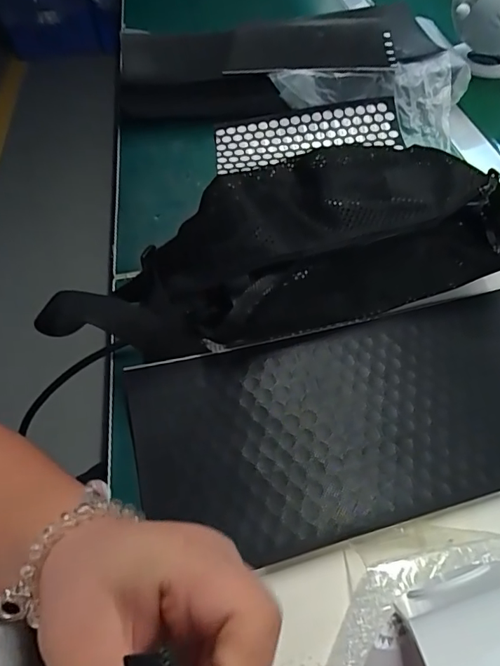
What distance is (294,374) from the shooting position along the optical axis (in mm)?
314

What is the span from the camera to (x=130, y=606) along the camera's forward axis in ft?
0.510

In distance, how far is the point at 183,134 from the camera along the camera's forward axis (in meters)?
0.489

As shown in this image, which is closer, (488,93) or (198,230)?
(198,230)

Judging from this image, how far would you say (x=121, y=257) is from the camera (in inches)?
15.16

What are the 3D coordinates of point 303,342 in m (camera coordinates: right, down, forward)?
(0.038, 0.006, 0.325)

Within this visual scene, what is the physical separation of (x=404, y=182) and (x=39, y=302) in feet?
6.685

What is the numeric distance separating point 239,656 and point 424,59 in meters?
0.555

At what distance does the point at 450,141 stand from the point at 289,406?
0.341 m

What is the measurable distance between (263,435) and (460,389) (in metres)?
0.134

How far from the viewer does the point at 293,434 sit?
0.956 ft

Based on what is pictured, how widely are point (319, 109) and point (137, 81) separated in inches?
7.52

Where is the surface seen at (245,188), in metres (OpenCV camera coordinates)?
(-0.004, -0.114, 0.359)

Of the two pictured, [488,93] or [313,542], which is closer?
[313,542]

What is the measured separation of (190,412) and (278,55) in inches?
16.61

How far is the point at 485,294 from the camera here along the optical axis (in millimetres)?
344

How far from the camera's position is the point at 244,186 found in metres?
0.359

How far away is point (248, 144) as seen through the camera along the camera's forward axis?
0.468m

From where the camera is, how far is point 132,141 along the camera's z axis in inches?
19.53

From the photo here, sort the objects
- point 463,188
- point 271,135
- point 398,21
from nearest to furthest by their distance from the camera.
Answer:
point 463,188 < point 271,135 < point 398,21

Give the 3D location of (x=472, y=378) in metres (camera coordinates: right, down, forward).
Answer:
(0.150, 0.030, 0.305)

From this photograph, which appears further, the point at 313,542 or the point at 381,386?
the point at 381,386

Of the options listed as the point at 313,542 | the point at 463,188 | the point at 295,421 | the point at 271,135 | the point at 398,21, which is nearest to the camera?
the point at 313,542
